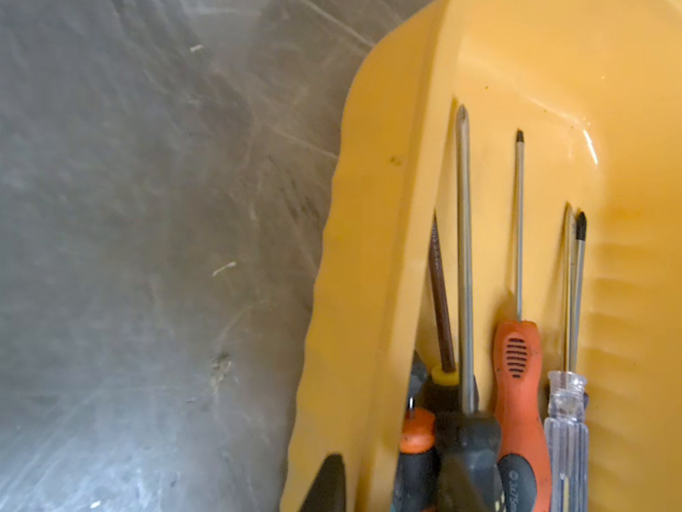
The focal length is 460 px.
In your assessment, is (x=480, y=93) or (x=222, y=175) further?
(x=480, y=93)

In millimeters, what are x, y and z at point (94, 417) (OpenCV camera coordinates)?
(-63, 38, 128)

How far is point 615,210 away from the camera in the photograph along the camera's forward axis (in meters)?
0.204

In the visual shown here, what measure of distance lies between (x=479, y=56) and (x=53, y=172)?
0.140 metres

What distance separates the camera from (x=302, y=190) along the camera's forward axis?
0.146 metres

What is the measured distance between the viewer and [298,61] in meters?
0.140

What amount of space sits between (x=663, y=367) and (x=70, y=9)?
0.237 m

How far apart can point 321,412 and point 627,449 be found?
5.90 inches

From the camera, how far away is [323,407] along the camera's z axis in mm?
131

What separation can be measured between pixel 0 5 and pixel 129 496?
0.118 m

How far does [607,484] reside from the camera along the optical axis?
0.652ft

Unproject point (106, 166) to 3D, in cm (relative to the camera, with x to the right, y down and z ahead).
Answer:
(-5.9, -2.2, 12.1)

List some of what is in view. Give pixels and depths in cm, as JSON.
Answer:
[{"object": "yellow-orange storage box", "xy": [613, 73], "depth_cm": 17.1}]

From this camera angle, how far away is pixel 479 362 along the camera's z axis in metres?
0.186

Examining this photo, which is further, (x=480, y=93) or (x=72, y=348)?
(x=480, y=93)

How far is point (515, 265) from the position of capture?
0.623ft

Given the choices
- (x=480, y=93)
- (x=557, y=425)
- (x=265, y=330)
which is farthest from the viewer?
(x=557, y=425)

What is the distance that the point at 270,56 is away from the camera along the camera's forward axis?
13.6cm
